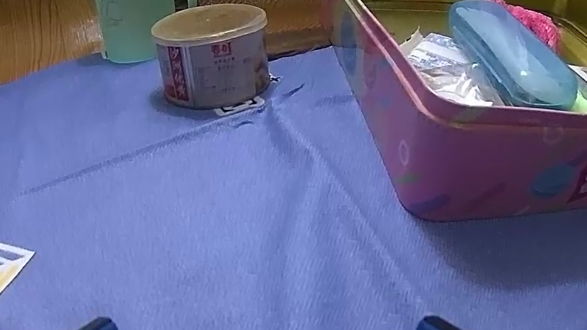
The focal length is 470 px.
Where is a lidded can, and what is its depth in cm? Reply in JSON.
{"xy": [210, 56], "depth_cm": 31.1}
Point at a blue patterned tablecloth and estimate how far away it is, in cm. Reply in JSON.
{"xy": [230, 233], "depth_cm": 23.7}
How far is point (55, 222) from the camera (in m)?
0.253
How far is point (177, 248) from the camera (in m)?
0.233
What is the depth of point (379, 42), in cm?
26.0
